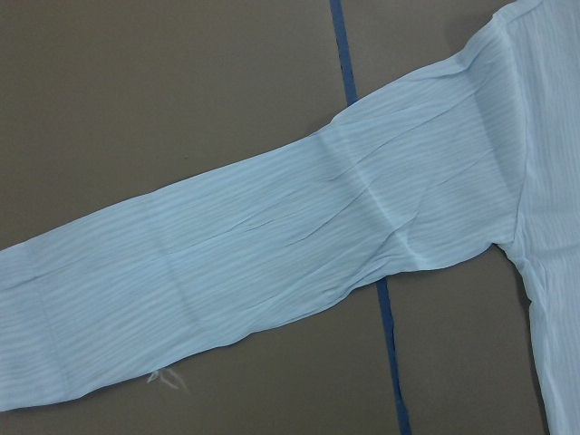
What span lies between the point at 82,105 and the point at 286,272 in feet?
0.646

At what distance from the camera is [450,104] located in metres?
0.380

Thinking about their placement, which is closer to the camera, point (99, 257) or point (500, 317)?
point (99, 257)

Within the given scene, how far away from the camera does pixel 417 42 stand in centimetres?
38.0

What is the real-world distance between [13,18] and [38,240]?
0.165m

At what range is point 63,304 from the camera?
0.957ft

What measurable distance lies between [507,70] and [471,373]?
0.280m

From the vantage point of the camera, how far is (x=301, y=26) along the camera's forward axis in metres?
0.356

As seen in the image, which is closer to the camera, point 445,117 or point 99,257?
point 99,257

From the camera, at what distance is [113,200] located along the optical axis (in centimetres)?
30.8

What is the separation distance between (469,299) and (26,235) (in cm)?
35.1

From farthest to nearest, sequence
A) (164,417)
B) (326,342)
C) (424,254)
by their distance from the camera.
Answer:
(424,254) > (326,342) > (164,417)

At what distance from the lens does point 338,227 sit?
343 millimetres

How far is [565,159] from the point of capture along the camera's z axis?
39.8 centimetres

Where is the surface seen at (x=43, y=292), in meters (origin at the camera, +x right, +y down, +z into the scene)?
(-0.170, 0.050, 0.289)

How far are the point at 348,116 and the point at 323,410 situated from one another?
0.237 m

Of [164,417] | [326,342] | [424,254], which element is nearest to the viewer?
[164,417]

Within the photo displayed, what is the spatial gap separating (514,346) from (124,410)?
321mm

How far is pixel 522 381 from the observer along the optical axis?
1.200 feet

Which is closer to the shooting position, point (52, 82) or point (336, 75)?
point (52, 82)

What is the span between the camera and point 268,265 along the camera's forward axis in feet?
1.072

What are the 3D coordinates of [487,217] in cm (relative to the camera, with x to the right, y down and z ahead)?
(17.5, -0.3, 37.5)

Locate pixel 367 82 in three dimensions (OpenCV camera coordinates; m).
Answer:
(0.067, -0.120, 0.365)
